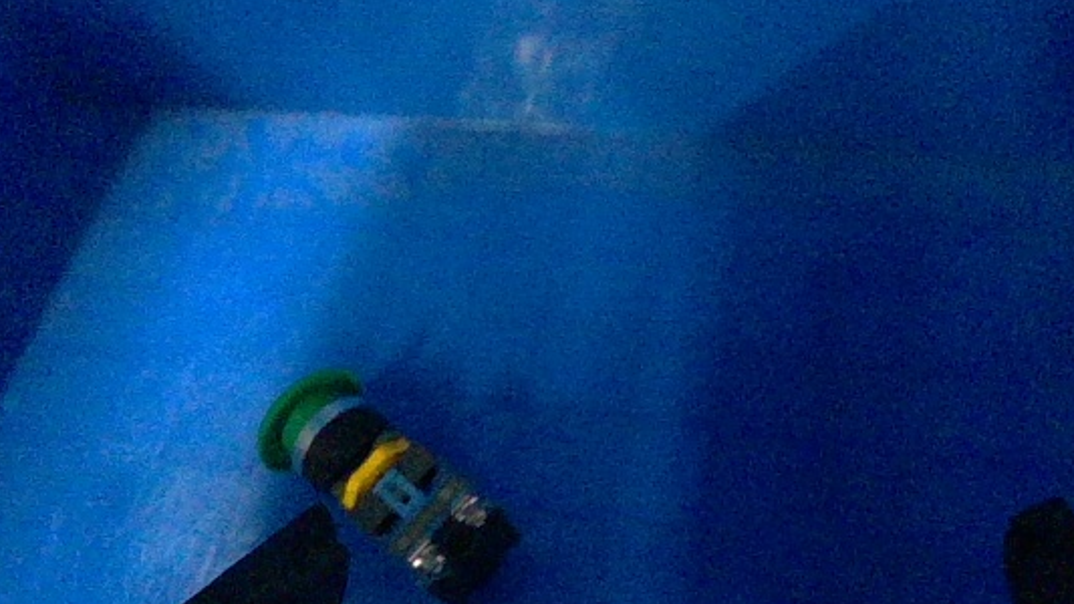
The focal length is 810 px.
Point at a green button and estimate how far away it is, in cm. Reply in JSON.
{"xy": [387, 488], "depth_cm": 21.9}
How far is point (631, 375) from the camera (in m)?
0.269
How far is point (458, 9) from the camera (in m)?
0.283
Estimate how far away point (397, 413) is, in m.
0.272
